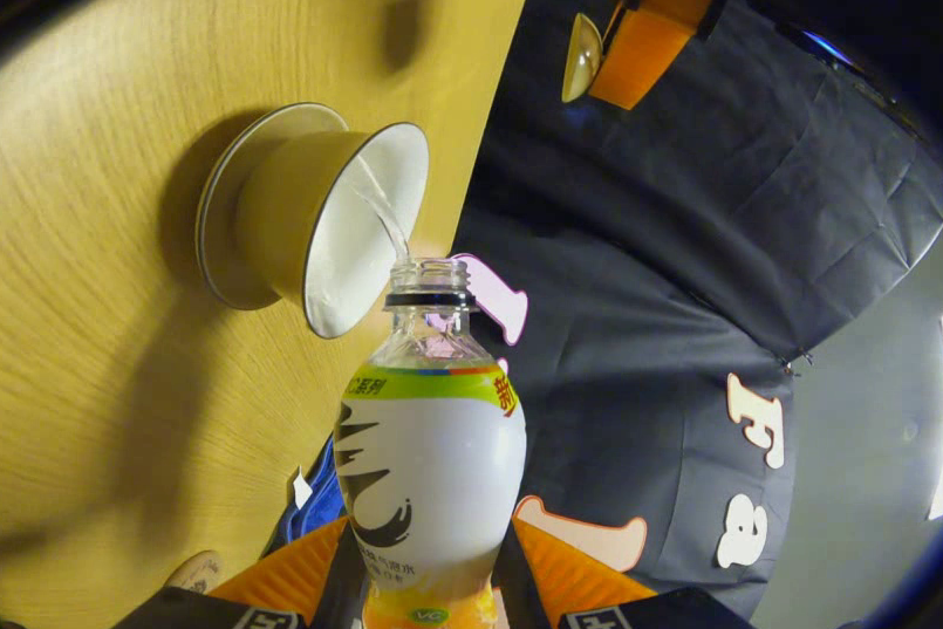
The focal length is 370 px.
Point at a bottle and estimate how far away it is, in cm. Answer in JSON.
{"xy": [430, 433], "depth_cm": 8.2}
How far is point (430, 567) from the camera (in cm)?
8.7
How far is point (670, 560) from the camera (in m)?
0.538
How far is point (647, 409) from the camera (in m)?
0.711
